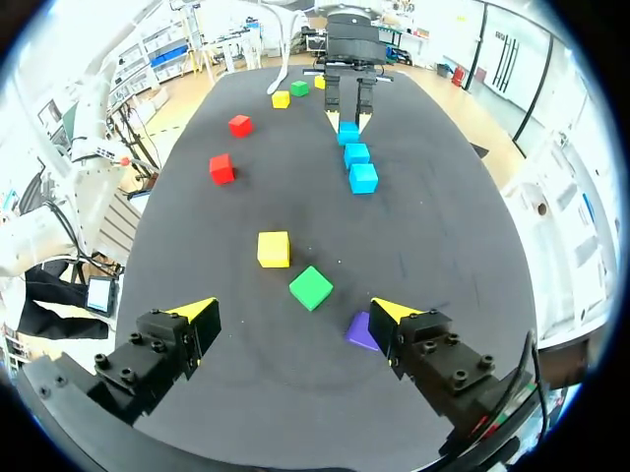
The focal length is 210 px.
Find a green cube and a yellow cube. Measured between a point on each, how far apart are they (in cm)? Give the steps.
Green cube: at (311, 287), depth ≈ 18.7 cm
Yellow cube: at (272, 243), depth ≈ 21.0 cm
Offset across the image ≈ 5.6 cm
Depth offset = 21.0 - 18.7 = 2.3 cm
Straight-line distance = sqrt(offset across the image^2 + depth offset^2) = sqrt(5.6^2 + 2.3^2) = 6.1 cm
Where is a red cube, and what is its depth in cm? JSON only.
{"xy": [221, 169], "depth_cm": 27.2}
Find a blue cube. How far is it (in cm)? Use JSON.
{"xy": [364, 177], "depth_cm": 25.1}
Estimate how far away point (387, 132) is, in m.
0.35
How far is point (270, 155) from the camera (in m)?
0.32
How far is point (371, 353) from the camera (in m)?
0.18
